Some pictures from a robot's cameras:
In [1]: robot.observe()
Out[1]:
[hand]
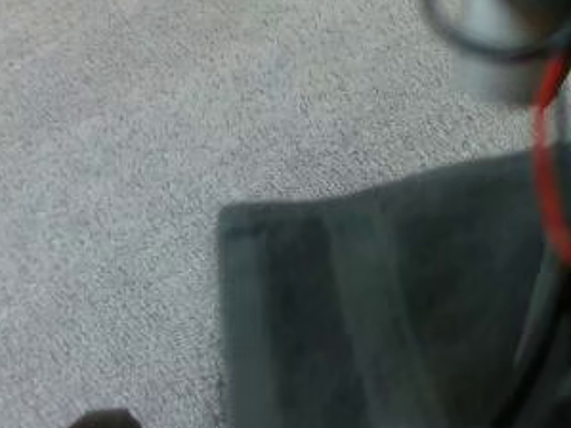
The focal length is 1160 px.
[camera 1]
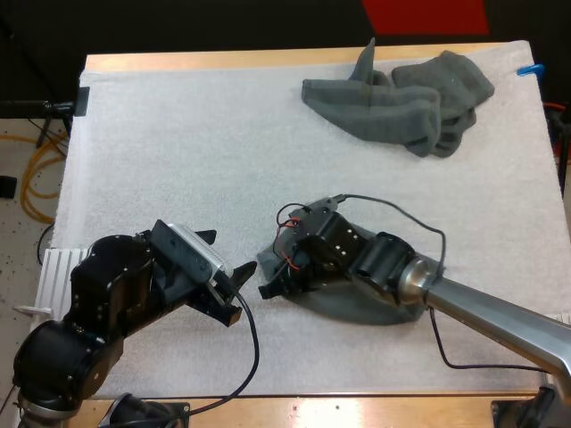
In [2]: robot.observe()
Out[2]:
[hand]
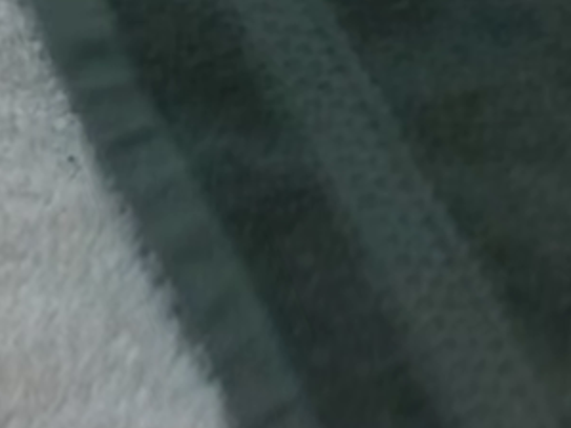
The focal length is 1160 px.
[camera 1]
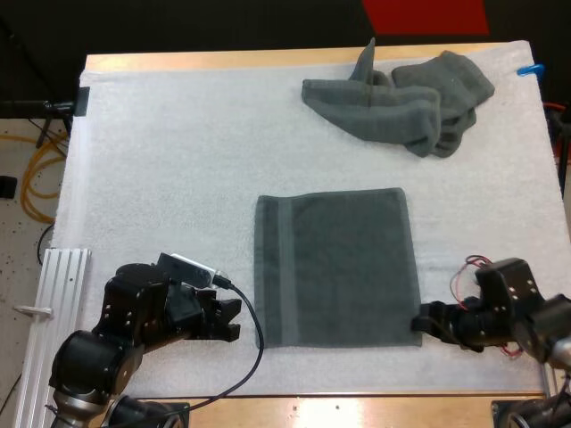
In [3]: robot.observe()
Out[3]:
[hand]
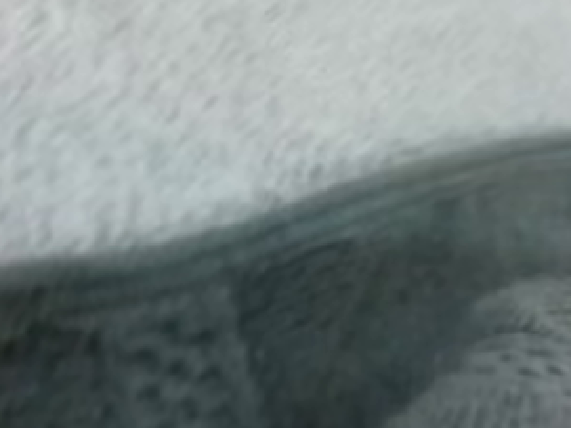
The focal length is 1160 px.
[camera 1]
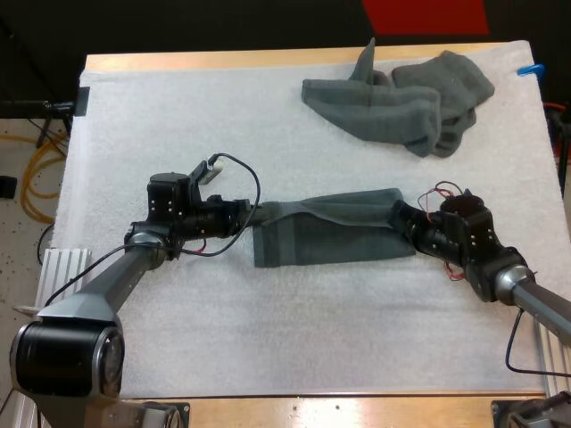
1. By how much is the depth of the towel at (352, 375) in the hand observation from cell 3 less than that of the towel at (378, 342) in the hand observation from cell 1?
8.8 in.
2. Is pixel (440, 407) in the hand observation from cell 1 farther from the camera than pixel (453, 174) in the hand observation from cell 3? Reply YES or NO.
YES.
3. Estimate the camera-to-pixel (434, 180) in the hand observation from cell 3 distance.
Around 8.7 in.
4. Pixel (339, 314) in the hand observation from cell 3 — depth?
Around 7.7 in.
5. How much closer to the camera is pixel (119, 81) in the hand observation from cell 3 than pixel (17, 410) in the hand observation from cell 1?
10.3 in.
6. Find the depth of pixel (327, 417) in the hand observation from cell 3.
Around 7.4 in.
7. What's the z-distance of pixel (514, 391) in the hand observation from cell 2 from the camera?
Around 10.7 in.
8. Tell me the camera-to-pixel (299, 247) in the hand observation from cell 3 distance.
Around 7.5 in.
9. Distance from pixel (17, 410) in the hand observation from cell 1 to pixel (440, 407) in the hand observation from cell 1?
Around 5.8 in.
